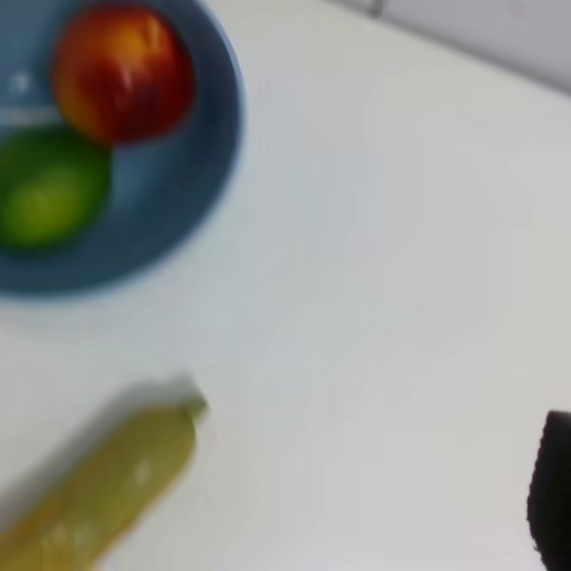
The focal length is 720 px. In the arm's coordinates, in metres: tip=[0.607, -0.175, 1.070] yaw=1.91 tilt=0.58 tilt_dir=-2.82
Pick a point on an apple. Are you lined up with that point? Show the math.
Apple: at (123, 66)
Spot straight below the gripper: (210, 433)
Gap right in the image ≈ -0.048 m
Gap up in the image ≈ 0.190 m
Image right, in the arm's axes = (cos(yaw), sin(yaw)) = (cos(1.91), sin(1.91)) = (-0.333, 0.943)
Image up, in the arm's axes = (-sin(yaw), cos(yaw)) = (-0.943, -0.333)
Move = gap right × image right + gap up × image up = -0.048 × (-0.333, 0.943) + 0.190 × (-0.943, -0.333) = (-0.163, -0.109) m
Target = tip + move = (0.607, -0.175) + (-0.163, -0.109) = (0.444, -0.284) m
Distance to move = √((-0.163)² + (-0.109)²) = 0.196 m
Lined up (within 0.02 m)? 0.196 ≥ 0.02, so no
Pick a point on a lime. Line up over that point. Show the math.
Lime: at (37, 190)
Spot straight below the gripper: (210, 433)
Gap right in the image ≈ -0.094 m
Gap up in the image ≈ 0.130 m
Image right, in the arm's axes = (cos(yaw), sin(yaw)) = (cos(1.91), sin(1.91)) = (-0.333, 0.943)
Image up, in the arm's axes = (-sin(yaw), cos(yaw)) = (-0.943, -0.333)
Move = gap right × image right + gap up × image up = -0.094 × (-0.333, 0.943) + 0.130 × (-0.943, -0.333) = (-0.091, -0.132) m
Target = tip + move = (0.607, -0.175) + (-0.091, -0.132) = (0.516, -0.307) m
Distance to move = √((-0.091)² + (-0.132)²) = 0.160 m
Lined up already (within 0.02 m)? 0.160 ≥ 0.02, so no
